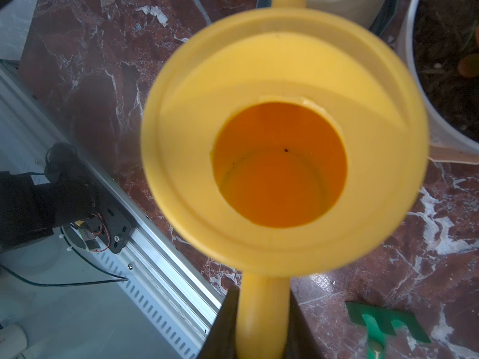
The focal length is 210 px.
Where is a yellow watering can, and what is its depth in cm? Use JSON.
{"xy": [264, 97], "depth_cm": 7.0}
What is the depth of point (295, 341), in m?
0.06
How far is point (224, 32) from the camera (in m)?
0.08
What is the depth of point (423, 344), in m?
0.24
